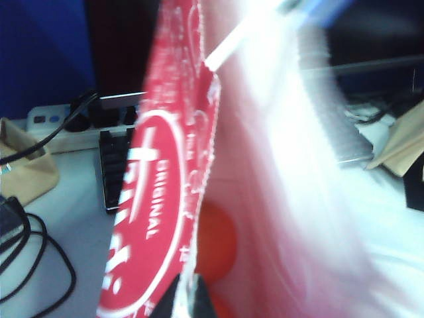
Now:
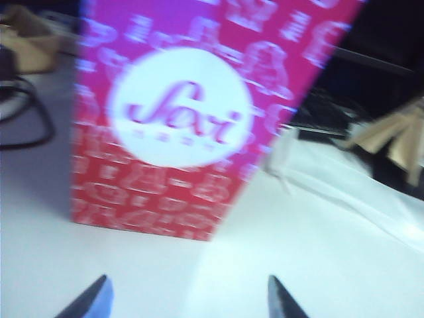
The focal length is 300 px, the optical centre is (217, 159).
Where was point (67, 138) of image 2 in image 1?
[89, 277]
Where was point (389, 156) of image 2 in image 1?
[420, 175]
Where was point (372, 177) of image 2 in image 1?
[405, 201]
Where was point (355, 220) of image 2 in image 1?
[397, 276]
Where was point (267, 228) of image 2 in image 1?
out of view
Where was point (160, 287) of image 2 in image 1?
out of view
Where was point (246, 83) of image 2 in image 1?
out of view
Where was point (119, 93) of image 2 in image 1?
out of view
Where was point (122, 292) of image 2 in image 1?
out of view
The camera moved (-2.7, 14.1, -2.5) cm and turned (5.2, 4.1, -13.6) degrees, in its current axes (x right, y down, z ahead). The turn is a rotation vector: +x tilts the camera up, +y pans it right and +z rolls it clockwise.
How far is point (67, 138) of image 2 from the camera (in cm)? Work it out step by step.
Match in image 1: (89, 277)
Lens distortion: small
Corrected for the turn = (89, 277) rotated by (-5.2, -4.1, 13.6) degrees = (28, 275)
Parallax in y = 275 − 138 = 137 px
Pixels from centre = 275 − 159 = 116 px
Depth = (focal length × move down − pixels from centre × move ahead) ÷ parallax = (300 × 14.1 − 116 × (-2.5)) ÷ 137 = (4230 − (-290)) ÷ 137 = 4520 ÷ 137 = 33.0 cm
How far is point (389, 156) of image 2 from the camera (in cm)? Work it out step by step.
Match in image 1: (420, 175)
Lens distortion: small
Corrected for the turn = (420, 175) rotated by (-5.2, -4.1, 13.6) degrees = (381, 245)
Parallax in y = 245 − 156 = 89 px
Pixels from centre = 245 − 159 = 86 px
Depth = (focal length × move down − pixels from centre × move ahead) ÷ parallax = (300 × 14.1 − 86 × (-2.5)) ÷ 89 = (4230 − (-215)) ÷ 89 = 4445 ÷ 89 = 49.9 cm
